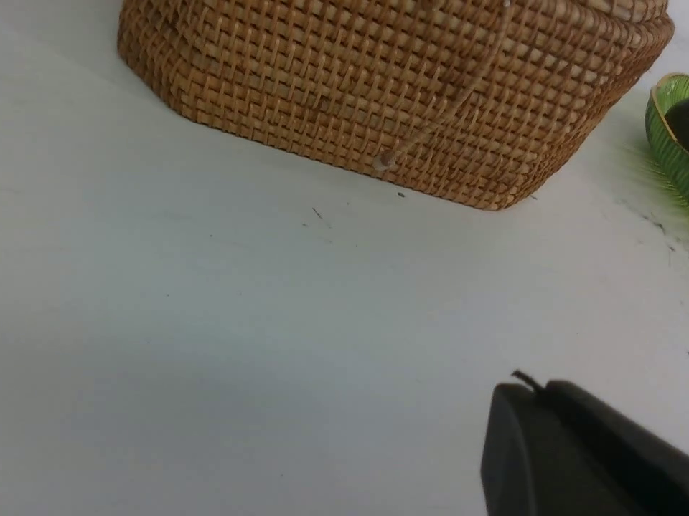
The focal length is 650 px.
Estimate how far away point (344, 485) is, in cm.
22.5
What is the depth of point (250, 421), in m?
0.227
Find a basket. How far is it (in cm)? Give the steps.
Position in the image: (393, 94)
Edge pixels: (166, 105), (613, 105)
Apparent size = 613 - 166 = 447 px
Physical size ≈ 22.2 cm
Depth = focal length * physical size / apparent size = 650 * 22.2 / 447 = 32.3 cm
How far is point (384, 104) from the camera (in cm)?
31.9
